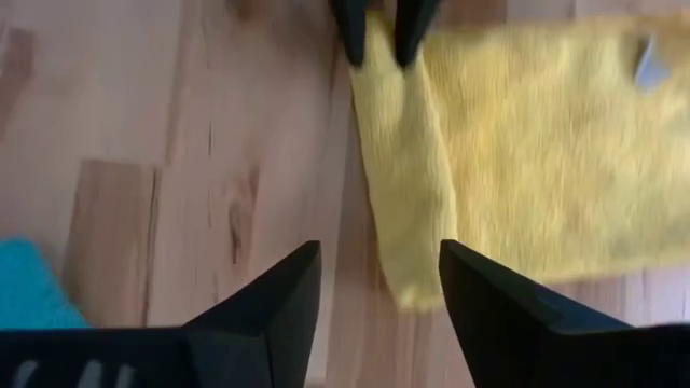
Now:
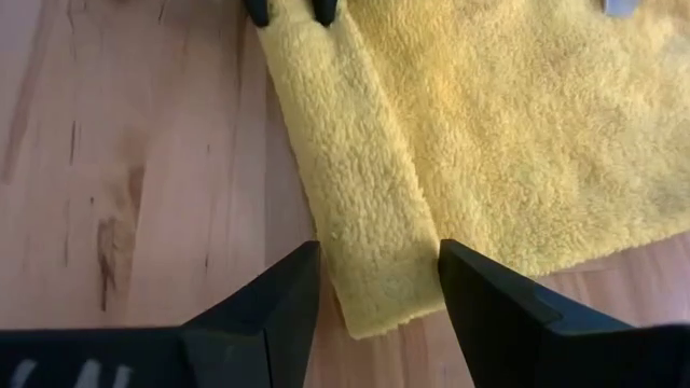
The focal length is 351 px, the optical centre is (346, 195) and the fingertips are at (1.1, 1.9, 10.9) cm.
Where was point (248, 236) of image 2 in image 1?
[327, 228]
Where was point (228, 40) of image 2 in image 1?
[324, 64]
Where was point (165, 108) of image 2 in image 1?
[275, 122]
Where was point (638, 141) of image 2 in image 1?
[618, 200]
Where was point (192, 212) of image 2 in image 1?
[291, 207]
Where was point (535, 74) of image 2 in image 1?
[557, 134]
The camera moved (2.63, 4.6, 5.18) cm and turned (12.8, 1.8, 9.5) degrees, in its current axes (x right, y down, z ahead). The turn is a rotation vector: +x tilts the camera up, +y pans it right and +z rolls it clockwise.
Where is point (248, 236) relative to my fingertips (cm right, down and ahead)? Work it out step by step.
Match in image 1: (327, 228)
Lens distortion: small
Corrected for the turn = (327, 228) rotated by (-12.8, -1.8, -9.5) degrees = (327, 314)
Parallax in x = 327 - 248 = 79 px
Pixels from centre = 327 - 346 = -19 px
Depth = (focal length * move right - pixels from centre * move ahead) / parallax = (351 * 2.63 - (-19) * 5.18) / 79 = (923.13 - (-98.42)) / 79 = 1021.55 / 79 = 12.9 cm
Right of the camera = (x - centre x) * depth / focal length = (248 - 346) * 12.9 / 351 = -3.6 cm
Down from the camera = (y - centre y) * depth / focal length = (236 - 195) * 12.9 / 351 = 1.5 cm
From the fingertips = (right, down, depth) - fingertips = (-3.6, 1.5, 12.9) - (1.1, 1.9, 10.9) = (-4.7, -0.4, 2.0) cm
Would closing now pinch that exact spot? no
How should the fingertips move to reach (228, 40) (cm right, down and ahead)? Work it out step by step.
Match in image 1: (324, 64)
Lens distortion: small
Corrected for the turn = (324, 64) rotated by (-12.8, -1.8, -9.5) degrees = (300, 153)
Parallax in y = 153 - 40 = 113 px
Pixels from centre = 153 - 195 = -42 px
Depth = (focal length * move down - pixels from centre * move ahead) / parallax = (351 * 4.6 - (-42) * 5.18) / 113 = (1614.6 - (-217.56)) / 113 = 1832.16 / 113 = 16.2 cm
Right of the camera = (x - centre x) * depth / focal length = (228 - 346) * 16.2 / 351 = -5.4 cm
Down from the camera = (y - centre y) * depth / focal length = (40 - 195) * 16.2 / 351 = -7.2 cm
From the fingertips = (right, down, depth) - fingertips = (-5.4, -7.2, 16.2) - (1.1, 1.9, 10.9) = (-6.5, -9.1, 5.3) cm
Would closing now pinch that exact spot? no
